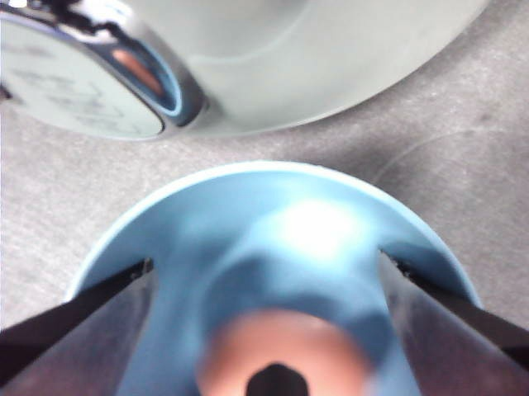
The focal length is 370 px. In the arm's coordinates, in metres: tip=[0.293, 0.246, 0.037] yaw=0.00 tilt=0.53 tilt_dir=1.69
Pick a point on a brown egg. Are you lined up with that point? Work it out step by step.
Brown egg: pixel (281, 355)
Spot straight below the gripper: (272, 267)
Gap right in the image: about 0.004 m
Gap up in the image: about -0.027 m
Image right, in the arm's axes = (cos(yaw), sin(yaw)) = (cos(0.00), sin(0.00)) = (1.000, 0.000)
Image up, in the arm's axes = (-sin(yaw), cos(yaw)) = (0.000, 1.000)
Move = gap right * image right + gap up * image up = 0.004 * (1.000, 0.000) + (-0.027) * (0.000, 1.000) = (0.004, -0.027) m
Goal = tip + move = (0.293, 0.246) + (0.004, -0.027) = (0.297, 0.219) m
Length of the move = sqrt(0.004^2 + (-0.027)^2) = 0.027 m
Lined up (within 0.02 m)? 0.027 >= 0.02, so no
